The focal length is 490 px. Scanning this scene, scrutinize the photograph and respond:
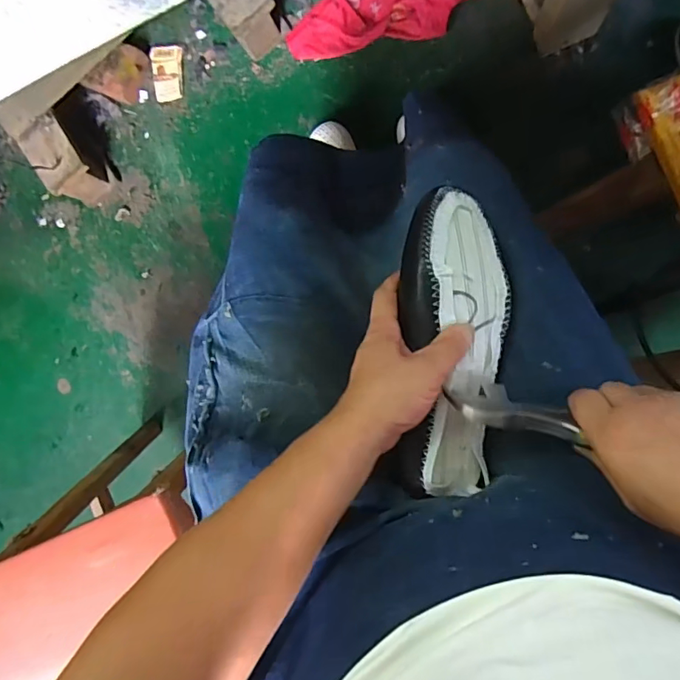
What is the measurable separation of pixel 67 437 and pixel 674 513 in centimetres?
120.7

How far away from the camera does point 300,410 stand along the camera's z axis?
16.90 inches

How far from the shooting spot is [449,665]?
0.225 meters

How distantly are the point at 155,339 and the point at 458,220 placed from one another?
85.7cm

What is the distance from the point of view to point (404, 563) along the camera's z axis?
315 millimetres

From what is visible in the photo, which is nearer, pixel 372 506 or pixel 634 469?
pixel 634 469

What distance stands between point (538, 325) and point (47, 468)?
1.173 m

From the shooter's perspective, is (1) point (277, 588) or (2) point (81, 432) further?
(2) point (81, 432)

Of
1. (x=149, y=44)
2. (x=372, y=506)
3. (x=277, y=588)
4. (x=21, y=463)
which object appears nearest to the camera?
(x=277, y=588)

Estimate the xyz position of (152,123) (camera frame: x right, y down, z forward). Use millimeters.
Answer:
(-409, -473, 1064)

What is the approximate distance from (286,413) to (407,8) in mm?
868

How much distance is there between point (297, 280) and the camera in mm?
465

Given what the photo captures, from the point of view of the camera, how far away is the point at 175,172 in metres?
1.057

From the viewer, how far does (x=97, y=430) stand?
1117 mm

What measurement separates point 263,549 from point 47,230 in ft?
3.563

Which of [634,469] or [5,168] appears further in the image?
[5,168]

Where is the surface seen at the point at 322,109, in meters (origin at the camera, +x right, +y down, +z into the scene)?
(-0.036, -0.474, 1.003)

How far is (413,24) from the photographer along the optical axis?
3.061 ft

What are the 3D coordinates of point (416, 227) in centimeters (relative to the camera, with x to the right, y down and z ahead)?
(6.1, -9.1, 39.3)

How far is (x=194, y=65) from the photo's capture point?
103.3 cm

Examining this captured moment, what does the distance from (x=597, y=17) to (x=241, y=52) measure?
2.204 feet

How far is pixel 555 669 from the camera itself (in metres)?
0.216

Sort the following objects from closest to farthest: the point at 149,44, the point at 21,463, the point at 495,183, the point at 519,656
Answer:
the point at 519,656
the point at 495,183
the point at 149,44
the point at 21,463
